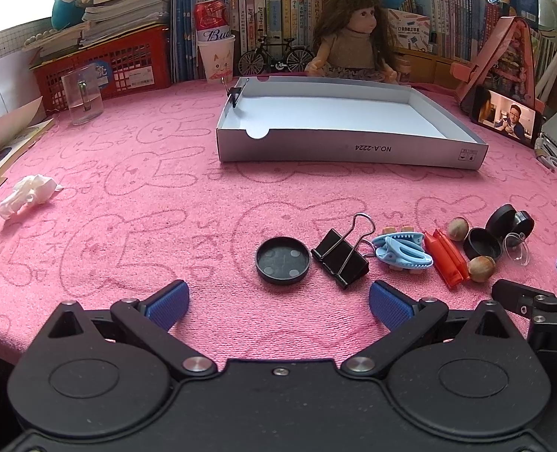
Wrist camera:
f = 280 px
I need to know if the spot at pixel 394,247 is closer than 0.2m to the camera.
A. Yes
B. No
A
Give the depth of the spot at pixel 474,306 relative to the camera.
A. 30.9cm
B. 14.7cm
B
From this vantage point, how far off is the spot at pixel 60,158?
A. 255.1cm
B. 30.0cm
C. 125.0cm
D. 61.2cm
B
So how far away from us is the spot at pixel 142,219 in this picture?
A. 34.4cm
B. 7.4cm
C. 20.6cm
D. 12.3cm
C
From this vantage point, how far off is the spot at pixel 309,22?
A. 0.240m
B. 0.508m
B
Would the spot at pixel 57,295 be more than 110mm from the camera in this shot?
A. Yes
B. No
A
